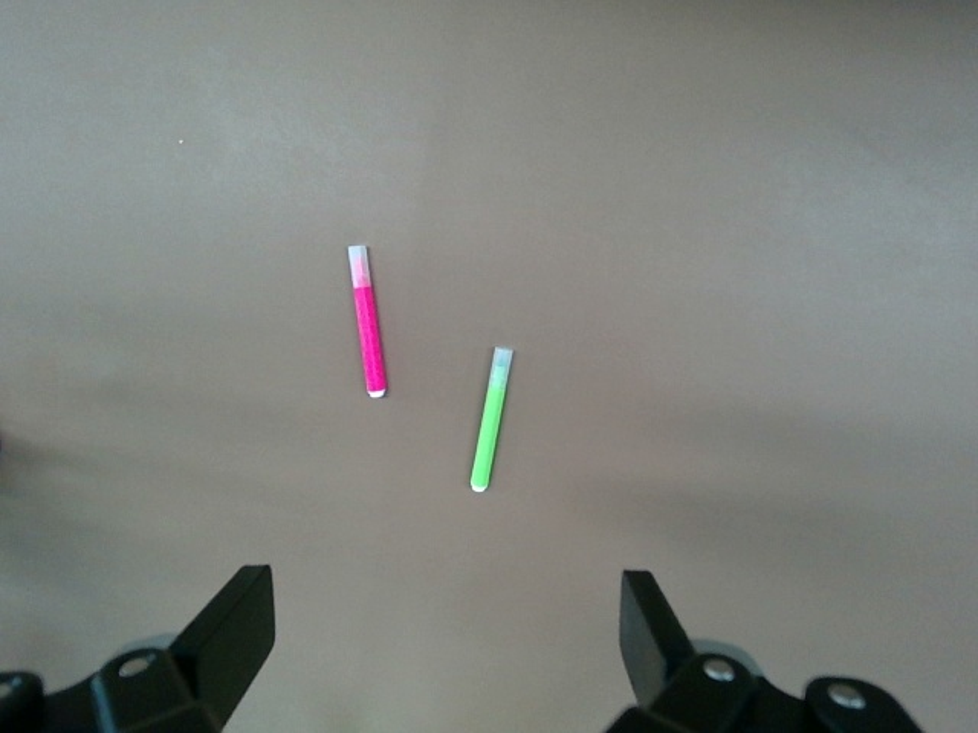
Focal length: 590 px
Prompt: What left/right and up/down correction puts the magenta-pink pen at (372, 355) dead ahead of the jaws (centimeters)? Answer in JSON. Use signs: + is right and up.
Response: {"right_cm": -9.1, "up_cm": 3.1}

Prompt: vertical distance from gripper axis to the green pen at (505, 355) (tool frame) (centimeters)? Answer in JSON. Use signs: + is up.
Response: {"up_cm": 3.1}

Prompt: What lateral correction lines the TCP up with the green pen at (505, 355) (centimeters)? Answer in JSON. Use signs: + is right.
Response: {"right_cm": 2.5}

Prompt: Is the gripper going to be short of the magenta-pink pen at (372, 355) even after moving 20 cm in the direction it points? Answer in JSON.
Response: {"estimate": true}

